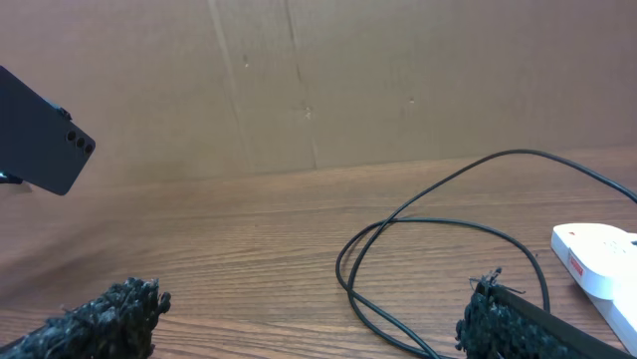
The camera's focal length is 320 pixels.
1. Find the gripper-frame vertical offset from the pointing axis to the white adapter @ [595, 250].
100 millimetres down
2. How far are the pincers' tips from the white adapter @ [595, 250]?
about 302 millimetres
